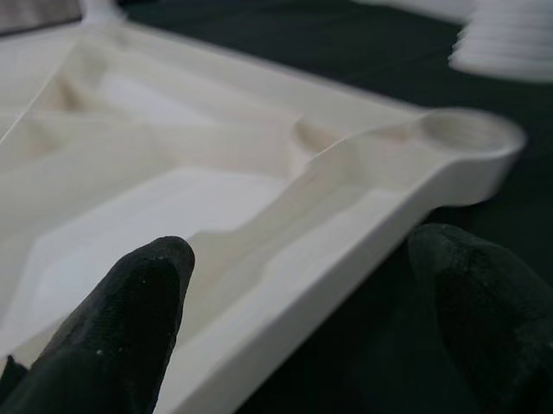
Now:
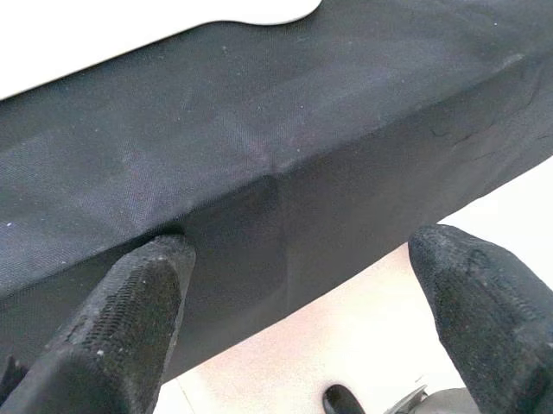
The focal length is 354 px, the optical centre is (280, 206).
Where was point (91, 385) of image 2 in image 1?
on the gripper
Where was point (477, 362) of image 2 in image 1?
on the gripper
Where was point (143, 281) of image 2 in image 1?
on the gripper
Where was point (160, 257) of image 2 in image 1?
on the gripper
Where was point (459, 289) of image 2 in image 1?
on the gripper
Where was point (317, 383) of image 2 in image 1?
out of view
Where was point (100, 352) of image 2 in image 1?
on the gripper
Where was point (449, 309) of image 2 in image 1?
on the gripper
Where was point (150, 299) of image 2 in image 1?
on the gripper
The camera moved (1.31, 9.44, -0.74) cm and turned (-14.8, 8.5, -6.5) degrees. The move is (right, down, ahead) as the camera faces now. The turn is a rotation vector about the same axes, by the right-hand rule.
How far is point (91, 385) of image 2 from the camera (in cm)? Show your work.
In image 1: it moves with the camera, so can't triangulate
Estimated depth ≈ 5.5 cm
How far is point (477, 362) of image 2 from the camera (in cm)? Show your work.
In image 1: it moves with the camera, so can't triangulate
Estimated depth ≈ 7.0 cm
